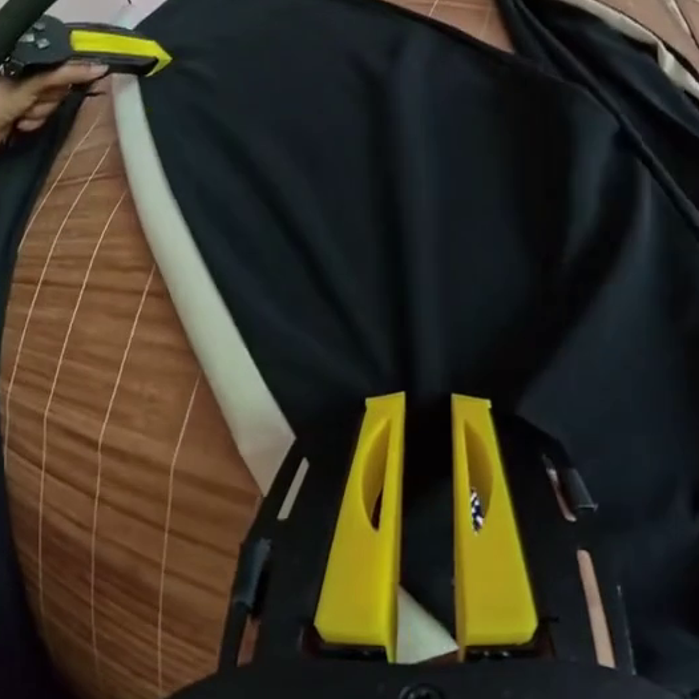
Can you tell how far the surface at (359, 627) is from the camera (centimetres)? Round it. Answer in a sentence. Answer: Measured from the camera, the surface at (359, 627) is 5 centimetres away.
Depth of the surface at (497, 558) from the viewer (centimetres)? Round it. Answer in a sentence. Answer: The surface at (497, 558) appears at a camera distance of 6 centimetres.
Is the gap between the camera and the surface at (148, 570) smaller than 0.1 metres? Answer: no
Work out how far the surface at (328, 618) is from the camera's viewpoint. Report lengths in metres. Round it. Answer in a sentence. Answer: The surface at (328, 618) sits 0.06 metres from the camera.
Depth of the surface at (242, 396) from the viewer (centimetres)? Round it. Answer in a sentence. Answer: From the lens, the surface at (242, 396) is about 17 centimetres away.
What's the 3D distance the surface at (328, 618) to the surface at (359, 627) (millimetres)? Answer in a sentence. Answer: The direct distance between the surface at (328, 618) and the surface at (359, 627) works out to 6 millimetres.
